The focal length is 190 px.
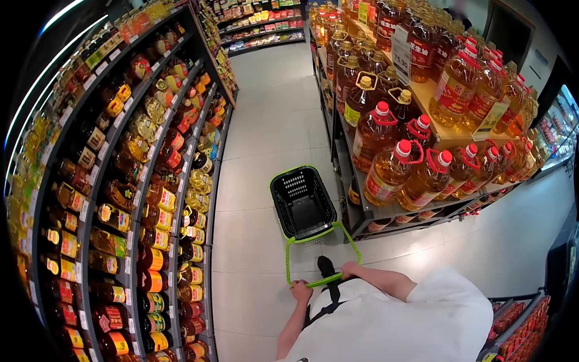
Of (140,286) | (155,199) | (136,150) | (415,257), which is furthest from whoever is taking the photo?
(415,257)

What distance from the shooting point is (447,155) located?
1.476ft

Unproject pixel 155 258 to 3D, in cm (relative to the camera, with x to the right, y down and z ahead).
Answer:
(-91.4, 52.7, 98.5)

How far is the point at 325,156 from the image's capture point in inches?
76.89

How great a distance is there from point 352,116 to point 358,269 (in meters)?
0.67

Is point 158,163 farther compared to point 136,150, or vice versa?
point 158,163

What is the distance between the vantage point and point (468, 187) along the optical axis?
1.973 feet

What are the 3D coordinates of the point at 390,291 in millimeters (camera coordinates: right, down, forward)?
(263, 295, 396)

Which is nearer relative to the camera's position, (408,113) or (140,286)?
(408,113)

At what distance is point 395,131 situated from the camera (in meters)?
0.63

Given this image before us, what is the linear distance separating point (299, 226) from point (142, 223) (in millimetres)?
1306

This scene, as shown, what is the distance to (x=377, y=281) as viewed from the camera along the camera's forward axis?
0.48 meters

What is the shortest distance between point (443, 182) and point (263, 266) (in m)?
1.60

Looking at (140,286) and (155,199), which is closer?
(140,286)

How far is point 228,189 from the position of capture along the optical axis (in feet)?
6.41

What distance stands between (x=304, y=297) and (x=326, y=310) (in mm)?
208

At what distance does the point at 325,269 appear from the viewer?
140.2 cm

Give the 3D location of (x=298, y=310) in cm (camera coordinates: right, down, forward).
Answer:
(2.8, 45.6, 56.2)

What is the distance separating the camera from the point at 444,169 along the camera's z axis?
0.49m

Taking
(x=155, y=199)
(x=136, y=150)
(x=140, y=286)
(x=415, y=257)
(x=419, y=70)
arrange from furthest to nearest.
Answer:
(x=415, y=257), (x=155, y=199), (x=136, y=150), (x=140, y=286), (x=419, y=70)

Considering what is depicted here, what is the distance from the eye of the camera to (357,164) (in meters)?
0.85

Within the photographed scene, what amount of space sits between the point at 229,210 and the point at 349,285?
1523 mm

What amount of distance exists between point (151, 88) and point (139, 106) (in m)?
0.17
